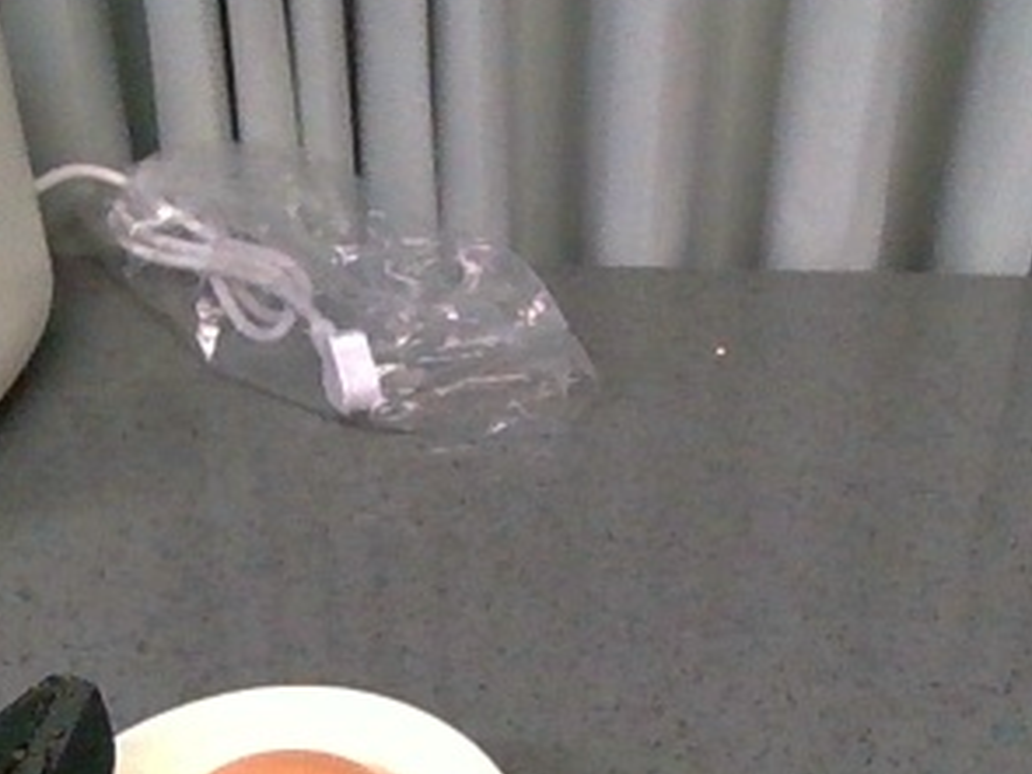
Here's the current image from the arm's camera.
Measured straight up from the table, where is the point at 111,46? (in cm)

10.6 cm

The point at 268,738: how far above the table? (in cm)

3.7 cm

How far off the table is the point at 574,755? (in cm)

0.0 cm

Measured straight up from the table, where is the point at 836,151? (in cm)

6.1 cm

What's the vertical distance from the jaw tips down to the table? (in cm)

22.1 cm

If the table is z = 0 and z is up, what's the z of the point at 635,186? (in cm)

3.9 cm

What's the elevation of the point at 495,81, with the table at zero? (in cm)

9.5 cm

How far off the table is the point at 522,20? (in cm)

12.1 cm

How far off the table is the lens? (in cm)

29.1 cm

